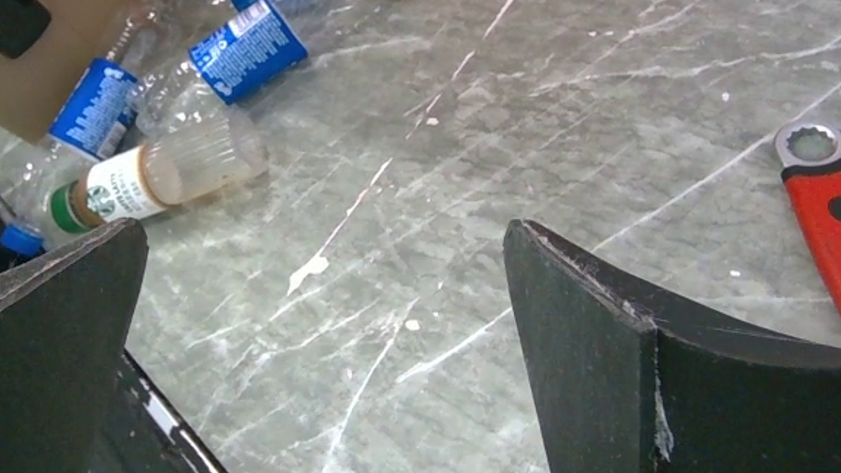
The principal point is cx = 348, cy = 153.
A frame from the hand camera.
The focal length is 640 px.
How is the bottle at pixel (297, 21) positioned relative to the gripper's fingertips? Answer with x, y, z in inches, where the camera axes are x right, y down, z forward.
(-1.5, -5.1, 15.0)

